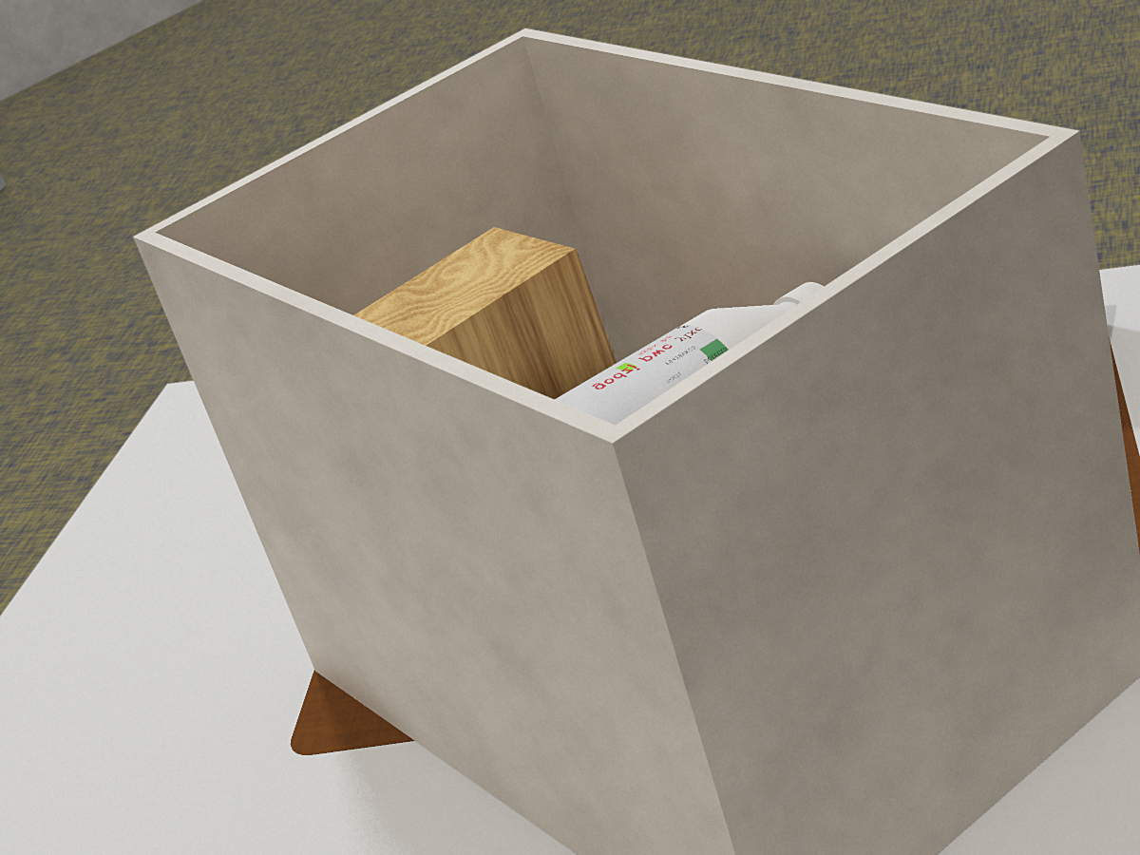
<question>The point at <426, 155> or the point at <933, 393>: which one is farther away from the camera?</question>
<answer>the point at <426, 155></answer>
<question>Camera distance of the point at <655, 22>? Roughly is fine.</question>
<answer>129 in</answer>
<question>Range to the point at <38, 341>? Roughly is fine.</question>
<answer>111 in</answer>
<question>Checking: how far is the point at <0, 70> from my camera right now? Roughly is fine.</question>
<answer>152 in</answer>
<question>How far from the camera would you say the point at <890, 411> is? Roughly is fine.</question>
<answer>24 in</answer>
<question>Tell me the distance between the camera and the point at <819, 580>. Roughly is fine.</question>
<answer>24 in</answer>
